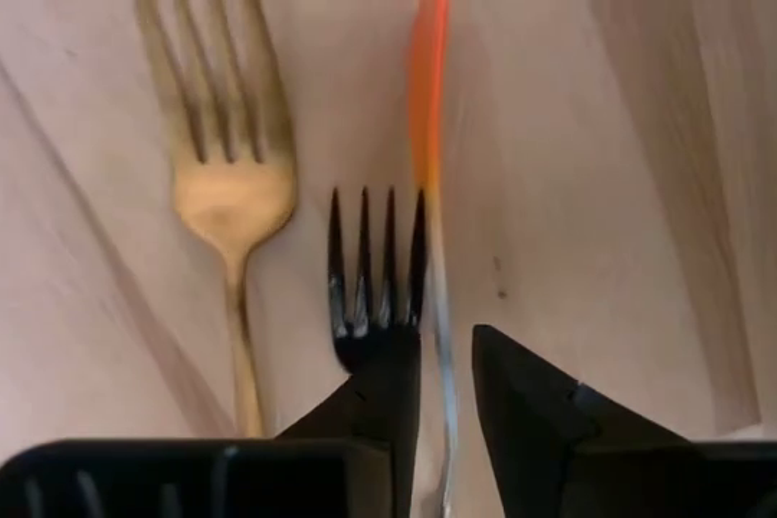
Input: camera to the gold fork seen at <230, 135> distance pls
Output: about 9.8 centimetres
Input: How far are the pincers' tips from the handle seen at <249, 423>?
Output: about 5.6 centimetres
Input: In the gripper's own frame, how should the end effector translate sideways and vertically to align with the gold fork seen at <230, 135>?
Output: 4.8 centimetres to the left; 4.6 centimetres up
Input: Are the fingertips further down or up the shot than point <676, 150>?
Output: down
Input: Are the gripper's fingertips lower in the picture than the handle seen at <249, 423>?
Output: no
